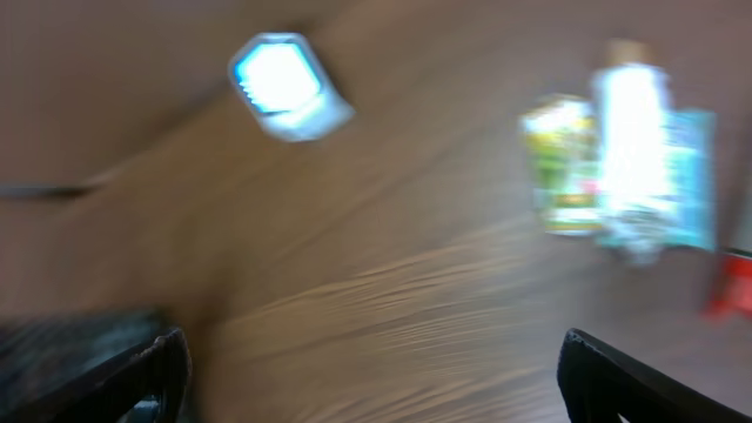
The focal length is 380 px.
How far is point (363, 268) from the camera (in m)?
0.536
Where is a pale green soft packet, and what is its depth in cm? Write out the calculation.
Pixel: (693, 121)
Opposite edges: (690, 109), (690, 246)
Span in pixels = 246 − 109 = 137 px
True span ≈ 13.5 cm
Depth = focal length × true span ÷ span in pixels = 380 × 13.5 ÷ 137 = 37.4 cm
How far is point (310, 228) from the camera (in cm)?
58.2
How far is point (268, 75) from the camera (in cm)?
52.5
